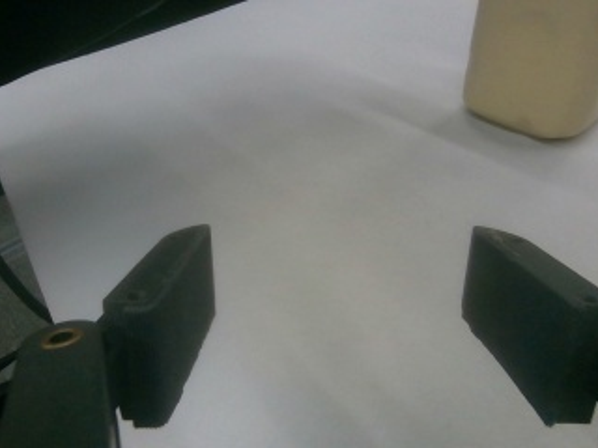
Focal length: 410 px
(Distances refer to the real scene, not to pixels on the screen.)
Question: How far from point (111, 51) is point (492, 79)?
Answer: About 15.8 inches apart.

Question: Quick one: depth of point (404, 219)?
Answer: Estimated at 9.1 inches.

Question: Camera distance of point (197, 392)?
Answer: Roughly 6.8 inches from the viewpoint.

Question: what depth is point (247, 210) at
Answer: The camera is 9.8 inches from point (247, 210).

